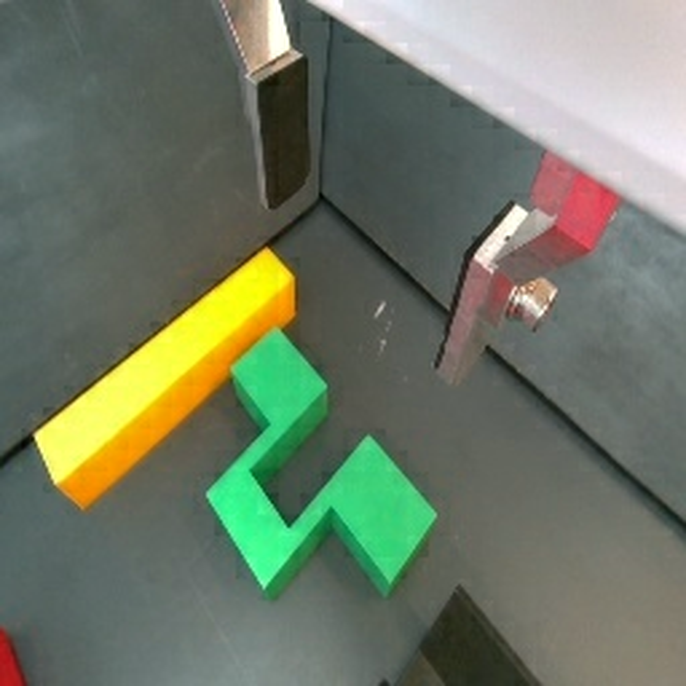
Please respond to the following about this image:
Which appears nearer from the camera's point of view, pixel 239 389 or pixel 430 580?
pixel 430 580

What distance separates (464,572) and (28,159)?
378 millimetres

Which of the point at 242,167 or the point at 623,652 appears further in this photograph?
the point at 242,167

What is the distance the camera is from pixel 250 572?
27.7cm

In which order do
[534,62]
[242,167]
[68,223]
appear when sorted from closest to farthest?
1. [534,62]
2. [68,223]
3. [242,167]

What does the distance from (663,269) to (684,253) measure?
0.043 ft

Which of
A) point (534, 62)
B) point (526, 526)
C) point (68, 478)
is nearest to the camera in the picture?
point (534, 62)

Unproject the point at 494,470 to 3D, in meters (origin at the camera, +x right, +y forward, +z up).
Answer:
(0.118, 0.310, -0.069)

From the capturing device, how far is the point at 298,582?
274 millimetres

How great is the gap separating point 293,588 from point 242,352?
5.62 inches

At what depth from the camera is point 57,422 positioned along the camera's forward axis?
0.285m

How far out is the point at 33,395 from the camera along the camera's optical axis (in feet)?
1.023

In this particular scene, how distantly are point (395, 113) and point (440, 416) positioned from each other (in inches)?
7.29

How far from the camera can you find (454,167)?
317 millimetres

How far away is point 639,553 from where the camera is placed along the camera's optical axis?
0.283 m

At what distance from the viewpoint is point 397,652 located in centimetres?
25.6

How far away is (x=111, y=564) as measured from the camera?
0.279 metres

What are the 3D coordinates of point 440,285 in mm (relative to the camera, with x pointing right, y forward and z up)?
(94, 371, 40)

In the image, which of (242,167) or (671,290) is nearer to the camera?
(671,290)

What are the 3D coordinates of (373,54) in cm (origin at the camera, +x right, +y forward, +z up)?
(3.1, 32.9, 17.2)

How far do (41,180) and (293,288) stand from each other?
0.197 meters

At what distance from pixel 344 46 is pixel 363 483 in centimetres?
26.7

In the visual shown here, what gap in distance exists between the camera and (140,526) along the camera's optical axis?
29.0cm
